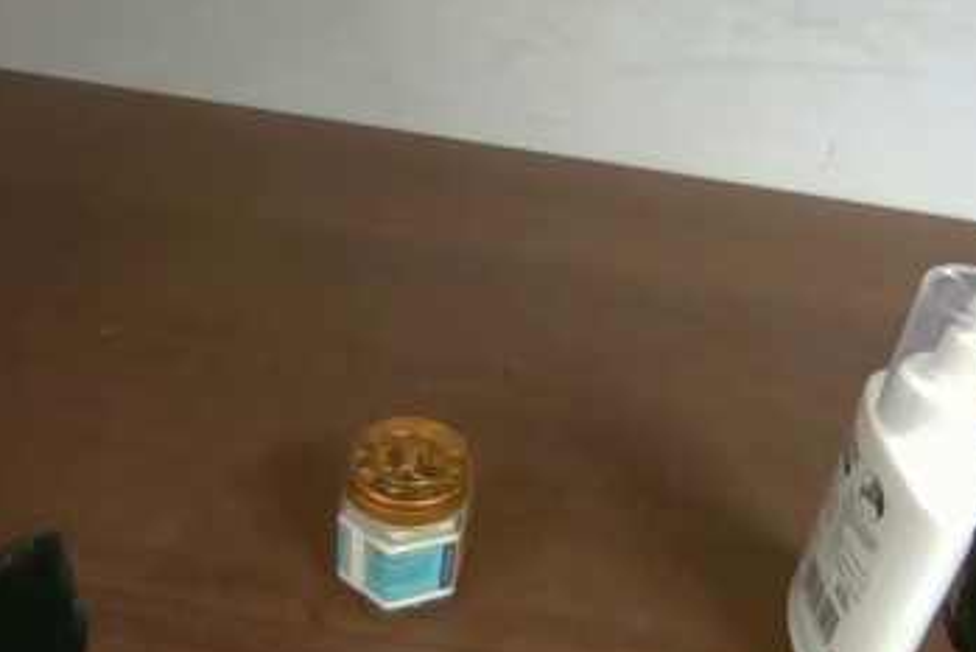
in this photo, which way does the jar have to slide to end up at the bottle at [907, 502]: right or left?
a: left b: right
b
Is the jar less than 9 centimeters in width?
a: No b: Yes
b
